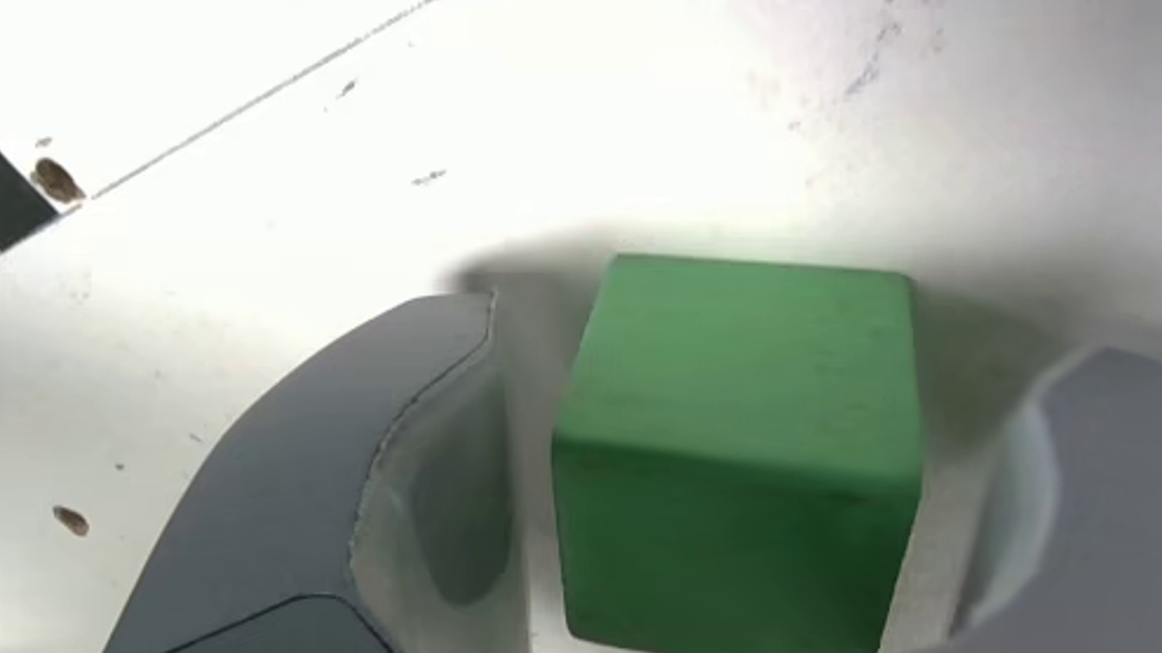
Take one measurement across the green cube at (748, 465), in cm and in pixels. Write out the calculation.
Real size ~ 4.0 cm
Edges: (551, 453), (921, 476)
Size in the image = sqrt((921 - 551)**2 + (476 - 453)**2) = 371 px
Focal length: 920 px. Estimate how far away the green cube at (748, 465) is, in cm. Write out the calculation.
Distance = focal length * real size / size in the image = 920 * 4.0 / 371 = 9.9 cm
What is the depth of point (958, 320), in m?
0.124
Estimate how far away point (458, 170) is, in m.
0.131
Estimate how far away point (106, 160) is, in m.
0.148
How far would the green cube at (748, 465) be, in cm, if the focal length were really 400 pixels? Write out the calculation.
Distance = focal length * real size / size in the image = 400 * 4.0 / 371 = 4.3 cm
